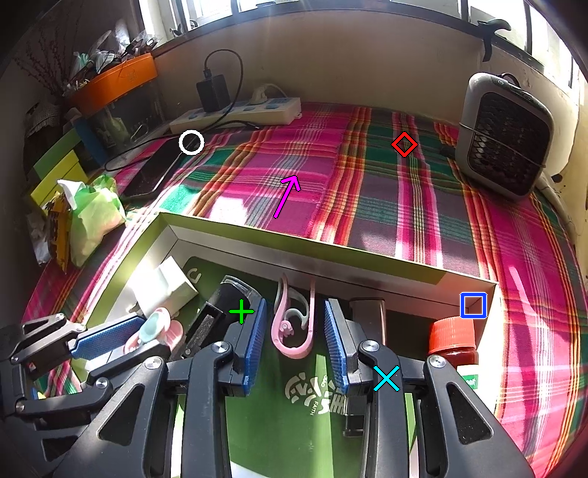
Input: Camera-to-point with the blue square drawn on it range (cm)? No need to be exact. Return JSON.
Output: {"value_cm": 10}
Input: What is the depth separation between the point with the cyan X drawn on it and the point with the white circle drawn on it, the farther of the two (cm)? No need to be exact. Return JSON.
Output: {"value_cm": 24}
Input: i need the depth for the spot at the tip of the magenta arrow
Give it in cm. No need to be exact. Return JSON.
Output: {"value_cm": 22}
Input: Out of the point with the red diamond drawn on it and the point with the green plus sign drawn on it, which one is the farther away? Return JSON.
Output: {"value": "point with the red diamond drawn on it"}
